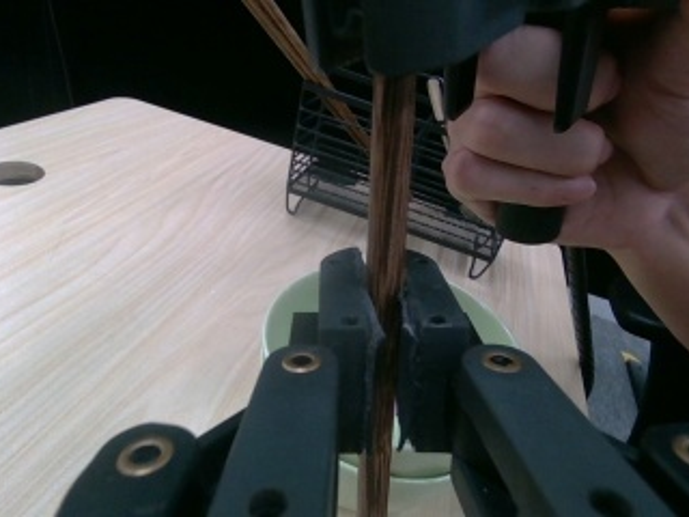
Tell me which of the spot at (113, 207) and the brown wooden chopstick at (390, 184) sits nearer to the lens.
The brown wooden chopstick at (390, 184) is the nearer one.
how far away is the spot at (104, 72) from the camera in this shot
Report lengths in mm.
The depth is 1319 millimeters.
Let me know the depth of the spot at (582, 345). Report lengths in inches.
That's 15.8 inches.
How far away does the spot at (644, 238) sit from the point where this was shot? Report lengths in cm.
I'd estimate 19.8 centimeters.
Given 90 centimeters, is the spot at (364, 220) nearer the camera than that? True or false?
True
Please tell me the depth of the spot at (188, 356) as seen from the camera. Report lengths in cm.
It's about 29.0 centimeters away.
